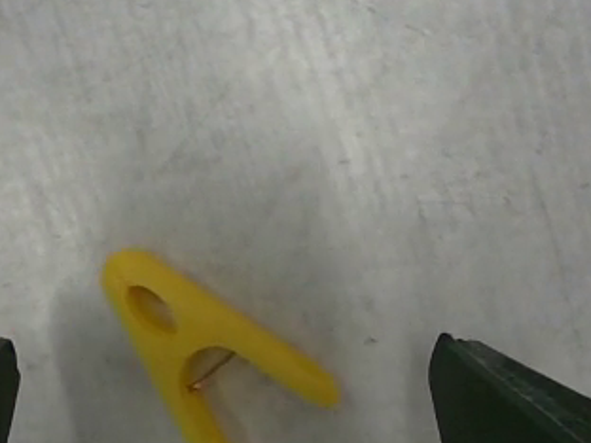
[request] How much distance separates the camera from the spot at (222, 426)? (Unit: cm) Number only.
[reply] 17.2
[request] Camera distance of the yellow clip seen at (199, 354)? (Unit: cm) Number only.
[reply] 16.7
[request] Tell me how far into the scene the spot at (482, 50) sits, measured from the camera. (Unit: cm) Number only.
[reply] 16.9
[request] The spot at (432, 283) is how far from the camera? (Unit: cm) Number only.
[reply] 17.2
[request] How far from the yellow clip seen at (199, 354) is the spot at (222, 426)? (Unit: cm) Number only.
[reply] 1.9
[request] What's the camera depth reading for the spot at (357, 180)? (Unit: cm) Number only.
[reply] 17.0
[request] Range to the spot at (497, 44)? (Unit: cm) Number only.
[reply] 16.9
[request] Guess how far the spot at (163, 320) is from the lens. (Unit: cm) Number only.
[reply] 16.3
